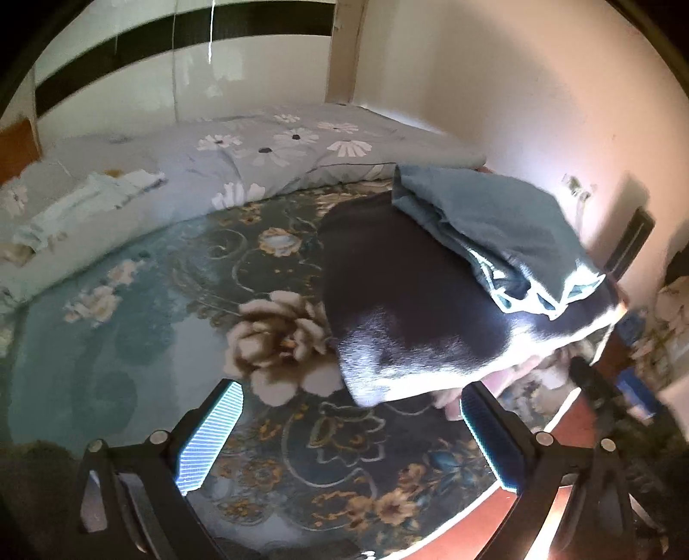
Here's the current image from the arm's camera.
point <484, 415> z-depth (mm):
83
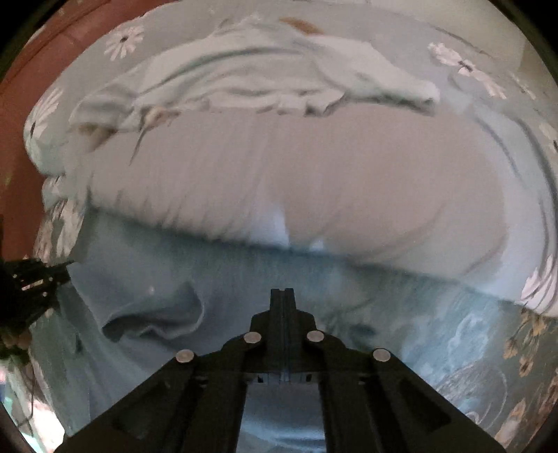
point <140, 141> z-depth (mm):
234
